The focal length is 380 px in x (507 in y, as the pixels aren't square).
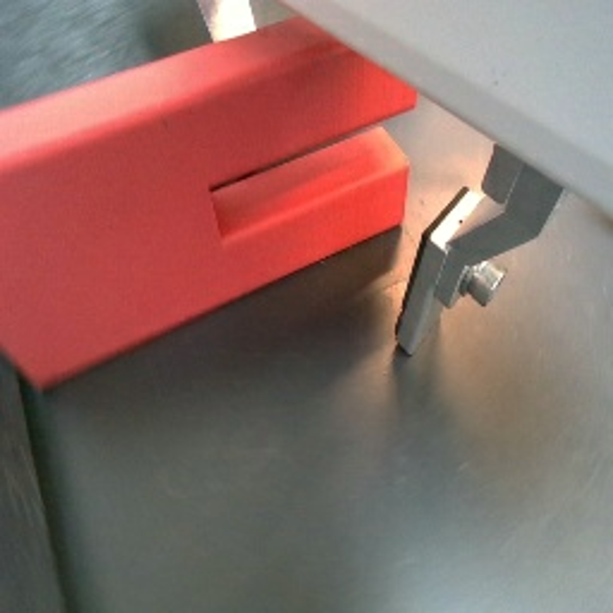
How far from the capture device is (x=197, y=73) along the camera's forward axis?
3.99 inches

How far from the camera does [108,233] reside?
109 mm

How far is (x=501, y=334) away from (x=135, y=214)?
0.124 m

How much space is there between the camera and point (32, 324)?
115mm

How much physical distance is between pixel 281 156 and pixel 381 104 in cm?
3.6

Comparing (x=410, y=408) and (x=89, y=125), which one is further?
(x=410, y=408)

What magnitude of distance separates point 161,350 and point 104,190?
0.170ft

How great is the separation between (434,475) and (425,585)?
23 mm

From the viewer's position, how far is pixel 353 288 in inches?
5.79

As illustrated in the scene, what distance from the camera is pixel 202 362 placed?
13.5cm

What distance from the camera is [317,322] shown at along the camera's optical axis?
0.459 feet

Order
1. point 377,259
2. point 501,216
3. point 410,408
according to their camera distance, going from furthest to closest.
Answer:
point 377,259 → point 410,408 → point 501,216

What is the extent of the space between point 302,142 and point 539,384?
9.6 cm

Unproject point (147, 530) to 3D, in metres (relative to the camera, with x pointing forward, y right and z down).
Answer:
(0.107, -0.044, 0.048)

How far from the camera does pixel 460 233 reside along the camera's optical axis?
9.8 cm

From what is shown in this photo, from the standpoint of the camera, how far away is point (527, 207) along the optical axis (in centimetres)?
8.3

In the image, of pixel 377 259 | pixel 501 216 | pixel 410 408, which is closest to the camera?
pixel 501 216

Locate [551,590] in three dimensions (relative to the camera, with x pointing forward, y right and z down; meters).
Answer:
(0.092, 0.062, 0.052)

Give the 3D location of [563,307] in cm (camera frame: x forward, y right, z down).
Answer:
(13.4, 9.6, 0.0)

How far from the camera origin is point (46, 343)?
0.396ft

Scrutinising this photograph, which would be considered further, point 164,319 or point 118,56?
point 118,56

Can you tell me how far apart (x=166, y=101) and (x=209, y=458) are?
0.078m

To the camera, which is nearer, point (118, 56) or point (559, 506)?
point (559, 506)
